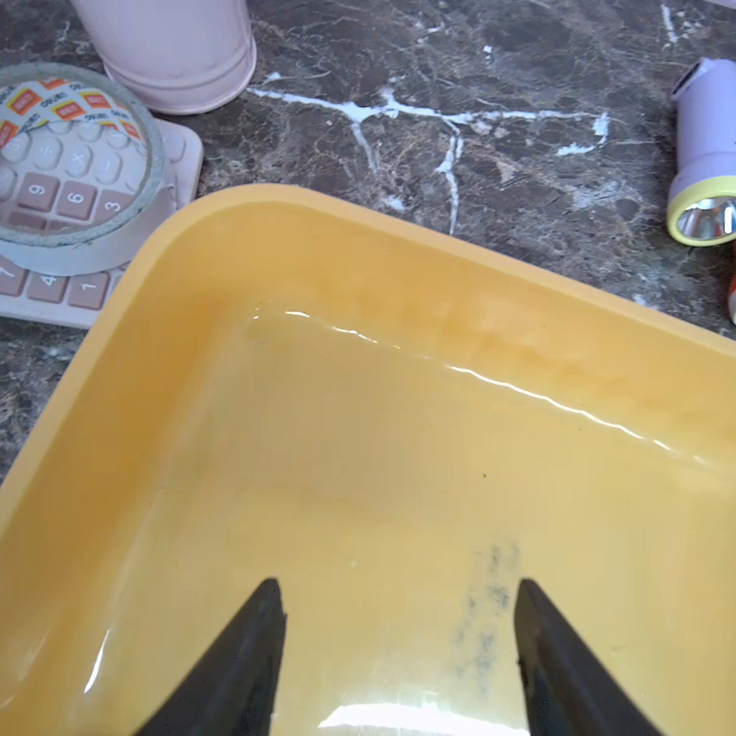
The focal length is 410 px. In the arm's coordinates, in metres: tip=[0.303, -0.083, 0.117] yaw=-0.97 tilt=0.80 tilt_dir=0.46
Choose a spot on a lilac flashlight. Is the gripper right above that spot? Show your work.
Lilac flashlight: pixel (715, 195)
Spot straight below the gripper: (366, 555)
Offset right in the picture ≈ 0.195 m
Offset up in the picture ≈ 0.182 m
Picture right, in the arm's axes = (cos(yaw), sin(yaw)) = (cos(-0.97), sin(-0.97)) = (0.565, -0.825)
Picture up, in the arm's axes = (-sin(yaw), cos(yaw)) = (0.825, 0.565)
Move = offset right × picture right + offset up × picture up = 0.195 × (0.565, -0.825) + 0.182 × (0.825, 0.565) = (0.260, -0.058) m
New position = tip + move = (0.303, -0.083) + (0.260, -0.058) = (0.563, -0.141) m
Distance to move = √(0.260² + (-0.058)²) = 0.266 m
Lined up (within 0.02 m)? 0.266 ≥ 0.02, so no
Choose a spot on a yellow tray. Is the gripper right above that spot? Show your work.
Yellow tray: pixel (347, 407)
Spot straight below the gripper: (366, 555)
Offset right in the picture ≈ -0.012 m
Offset up in the picture ≈ 0.066 m
Picture right, in the arm's axes = (cos(yaw), sin(yaw)) = (cos(-0.97), sin(-0.97)) = (0.565, -0.825)
Picture up, in the arm's axes = (-sin(yaw), cos(yaw)) = (0.825, 0.565)
Move = offset right × picture right + offset up × picture up = -0.012 × (0.565, -0.825) + 0.066 × (0.825, 0.565) = (0.048, 0.047) m
New position = tip + move = (0.303, -0.083) + (0.048, 0.047) = (0.351, -0.036) m
Distance to move = √(0.048² + 0.047²) = 0.067 m
Lined up (within 0.02 m)? 0.067 ≥ 0.02, so no
